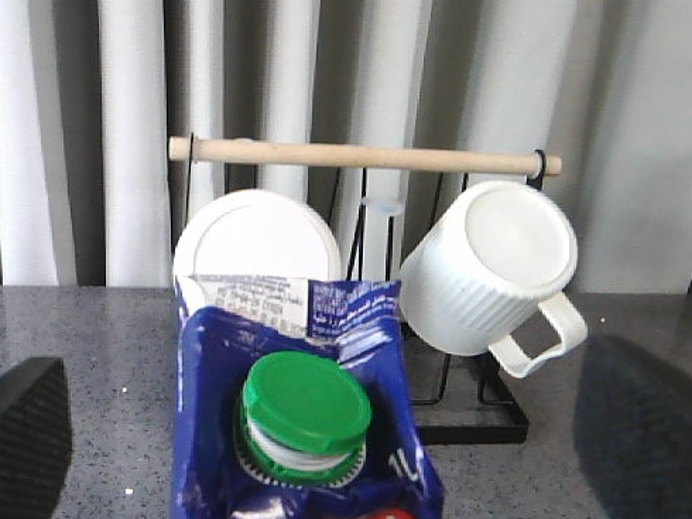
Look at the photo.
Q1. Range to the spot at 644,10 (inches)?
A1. Approximately 22.4 in.

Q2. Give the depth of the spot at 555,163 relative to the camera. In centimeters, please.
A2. It's roughly 44.7 cm from the lens.

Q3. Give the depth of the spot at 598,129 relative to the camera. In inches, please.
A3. Close to 24.3 in.

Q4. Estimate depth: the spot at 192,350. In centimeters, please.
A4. 17.2 cm.

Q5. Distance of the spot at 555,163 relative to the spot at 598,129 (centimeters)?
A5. Around 20.0 cm.

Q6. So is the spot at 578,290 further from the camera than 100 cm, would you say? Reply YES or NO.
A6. NO

